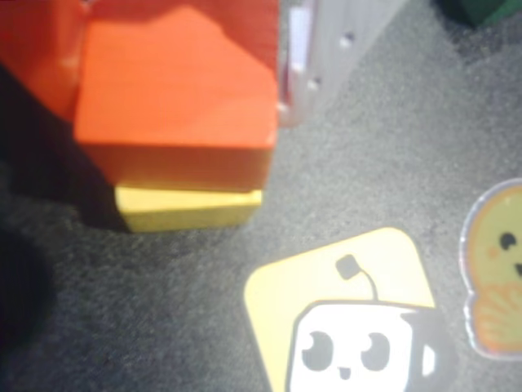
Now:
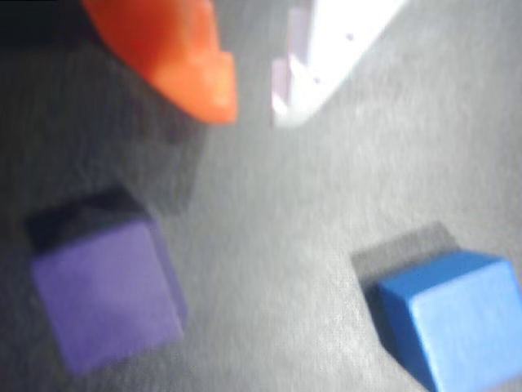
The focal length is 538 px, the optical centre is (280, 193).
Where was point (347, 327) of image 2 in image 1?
out of view
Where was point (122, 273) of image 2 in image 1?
out of view
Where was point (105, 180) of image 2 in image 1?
out of view
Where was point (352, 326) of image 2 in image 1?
out of view
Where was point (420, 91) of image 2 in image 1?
out of view
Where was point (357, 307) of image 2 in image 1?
out of view
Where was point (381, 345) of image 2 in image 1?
out of view
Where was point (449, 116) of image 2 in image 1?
out of view
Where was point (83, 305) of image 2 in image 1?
out of view
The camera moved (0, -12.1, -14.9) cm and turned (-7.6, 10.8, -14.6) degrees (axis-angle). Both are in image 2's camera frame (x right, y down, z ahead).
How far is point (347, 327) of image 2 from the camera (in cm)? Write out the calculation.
In image 1: out of view, so can't triangulate
Depth ≈ 15.1 cm
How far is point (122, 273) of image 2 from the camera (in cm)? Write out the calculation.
In image 1: out of view, so can't triangulate
Depth ≈ 12.1 cm
